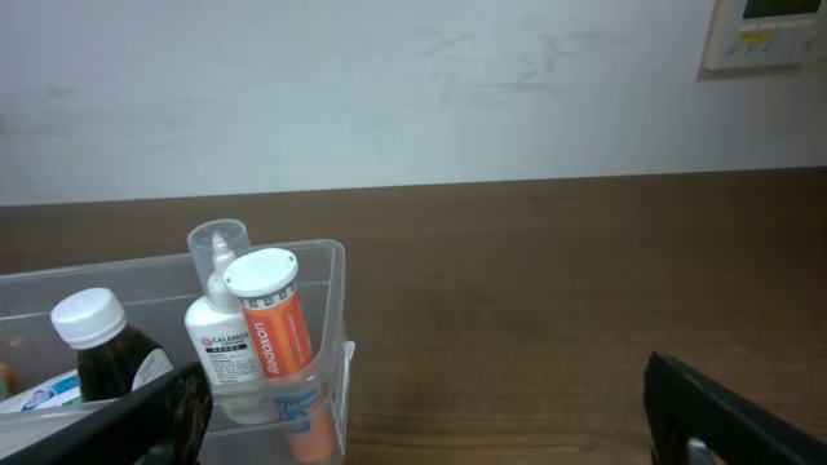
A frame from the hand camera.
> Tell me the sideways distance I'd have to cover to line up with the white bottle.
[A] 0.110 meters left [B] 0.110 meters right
[A] 0.110 meters left
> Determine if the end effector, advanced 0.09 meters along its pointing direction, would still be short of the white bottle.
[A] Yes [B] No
[A] Yes
